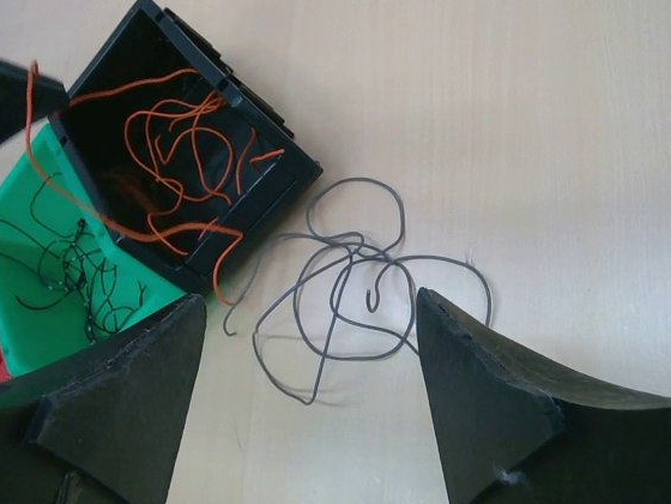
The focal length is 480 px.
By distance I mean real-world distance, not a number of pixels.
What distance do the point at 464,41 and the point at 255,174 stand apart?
0.17 m

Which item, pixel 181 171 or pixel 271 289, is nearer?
pixel 271 289

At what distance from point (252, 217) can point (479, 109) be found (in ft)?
0.51

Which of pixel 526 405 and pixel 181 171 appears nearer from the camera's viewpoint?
pixel 526 405

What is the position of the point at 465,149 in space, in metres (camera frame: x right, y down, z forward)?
(0.078, -0.061, 0.284)

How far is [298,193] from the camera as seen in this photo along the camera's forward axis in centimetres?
30.1

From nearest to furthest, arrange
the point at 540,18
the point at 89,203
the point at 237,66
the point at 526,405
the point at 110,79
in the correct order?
the point at 526,405 → the point at 540,18 → the point at 89,203 → the point at 110,79 → the point at 237,66

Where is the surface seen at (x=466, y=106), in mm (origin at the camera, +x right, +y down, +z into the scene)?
(80, -89, 288)

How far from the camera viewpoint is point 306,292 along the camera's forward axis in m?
0.31

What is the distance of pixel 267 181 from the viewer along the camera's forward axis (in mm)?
293

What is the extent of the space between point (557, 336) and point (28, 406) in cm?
23.9

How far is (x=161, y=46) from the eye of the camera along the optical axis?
0.35 meters

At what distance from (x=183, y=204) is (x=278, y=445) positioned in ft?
0.63

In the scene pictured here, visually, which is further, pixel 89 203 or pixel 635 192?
pixel 89 203

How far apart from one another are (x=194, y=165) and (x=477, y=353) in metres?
0.33

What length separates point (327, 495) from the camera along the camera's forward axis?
28.2 cm

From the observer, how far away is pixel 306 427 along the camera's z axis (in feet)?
0.97

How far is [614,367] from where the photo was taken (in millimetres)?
231

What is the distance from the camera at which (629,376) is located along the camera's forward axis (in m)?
0.23

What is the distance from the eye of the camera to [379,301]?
29.0 centimetres

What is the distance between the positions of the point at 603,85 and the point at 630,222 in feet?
0.25

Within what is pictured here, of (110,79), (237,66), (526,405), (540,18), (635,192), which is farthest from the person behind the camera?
(237,66)

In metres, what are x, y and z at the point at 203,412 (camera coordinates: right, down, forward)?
(-0.093, 0.113, 0.333)
